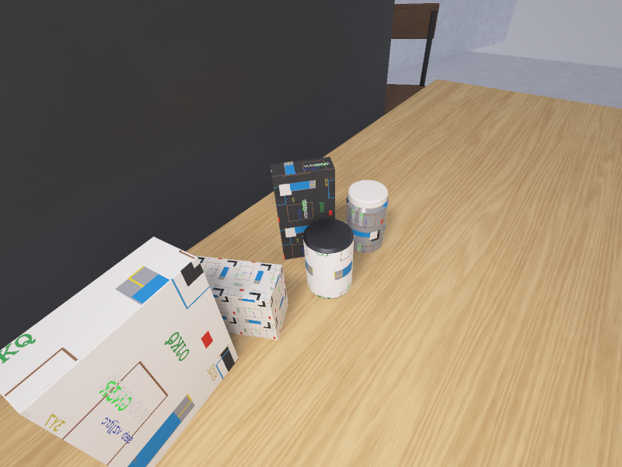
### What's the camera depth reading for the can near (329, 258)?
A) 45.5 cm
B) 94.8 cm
A

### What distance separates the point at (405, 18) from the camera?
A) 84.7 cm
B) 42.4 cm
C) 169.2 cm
C

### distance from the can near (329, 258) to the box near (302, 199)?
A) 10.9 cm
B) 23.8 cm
A

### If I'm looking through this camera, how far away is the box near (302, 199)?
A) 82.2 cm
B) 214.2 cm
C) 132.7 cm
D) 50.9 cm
D

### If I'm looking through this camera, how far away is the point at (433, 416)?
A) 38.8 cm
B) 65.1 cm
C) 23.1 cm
A

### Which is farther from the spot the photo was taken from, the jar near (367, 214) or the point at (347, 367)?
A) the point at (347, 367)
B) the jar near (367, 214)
B

